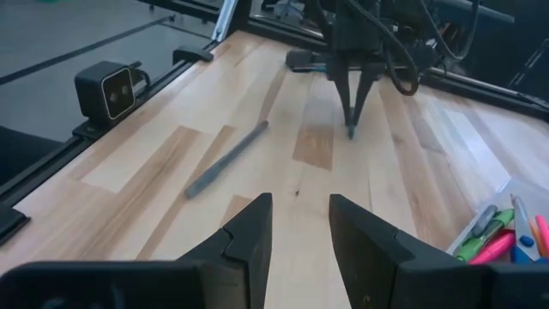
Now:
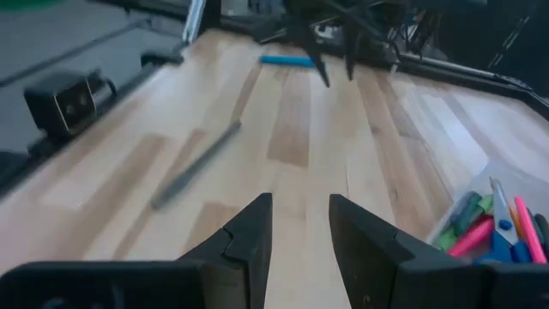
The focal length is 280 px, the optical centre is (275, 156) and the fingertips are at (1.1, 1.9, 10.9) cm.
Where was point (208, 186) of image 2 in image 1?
[238, 180]
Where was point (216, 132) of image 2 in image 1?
[245, 130]
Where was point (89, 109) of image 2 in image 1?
[129, 99]
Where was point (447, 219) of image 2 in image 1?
[468, 231]
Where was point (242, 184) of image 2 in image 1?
[269, 181]
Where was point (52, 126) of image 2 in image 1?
[95, 113]
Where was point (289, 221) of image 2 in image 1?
[312, 220]
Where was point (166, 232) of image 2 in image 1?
[198, 220]
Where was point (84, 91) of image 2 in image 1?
[126, 82]
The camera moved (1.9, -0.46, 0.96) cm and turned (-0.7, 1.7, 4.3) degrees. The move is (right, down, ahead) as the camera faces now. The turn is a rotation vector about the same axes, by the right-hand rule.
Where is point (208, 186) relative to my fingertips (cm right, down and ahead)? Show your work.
Match in image 1: (238, 180)
Lens distortion: small
With the camera's turn undone = (238, 180) rotated by (0.7, -1.7, -4.3) degrees = (231, 180)
Parallax in x = 231 − 208 = 23 px
Pixels from centre = 231 − 275 = -44 px
Depth = (focal length × move right − pixels from centre × move ahead) / parallax = (280 × 1.9 − (-44) × 0.96) / 23 = (532 − (-42.24)) / 23 = 574.24 / 23 = 25.0 cm
Right of the camera = (x − centre x) × depth / focal length = (208 − 275) × 25.0 / 280 = -6.0 cm
Down from the camera = (y − centre y) × depth / focal length = (186 − 156) × 25.0 / 280 = 2.7 cm
Offset = (right, down, depth) − fingertips = (-6.0, 2.7, 25.0) − (1.1, 1.9, 10.9) = (-7.1, 0.8, 14.1) cm
Would the fingertips close on that exact spot? no
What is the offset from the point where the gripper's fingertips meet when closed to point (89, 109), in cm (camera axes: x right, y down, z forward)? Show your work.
Match in image 1: (129, 99)
Lens distortion: small
With the camera's turn undone = (129, 99) rotated by (0.7, -1.7, -4.3) degrees = (114, 106)
Parallax in x = 114 − 89 = 25 px
Pixels from centre = 114 − 275 = -161 px
Depth = (focal length × move right − pixels from centre × move ahead) / parallax = (280 × 1.9 − (-161) × 0.96) / 25 = (532 − (-154.56)) / 25 = 686.56 / 25 = 27.5 cm
Right of the camera ≈ -18.5 cm
Down from the camera ≈ -4.7 cm
Offset = (right, down, depth) − fingertips = (-18.5, -4.7, 27.5) − (1.1, 1.9, 10.9) = (-19.6, -6.6, 16.6) cm
Would the fingertips close on that exact spot? no
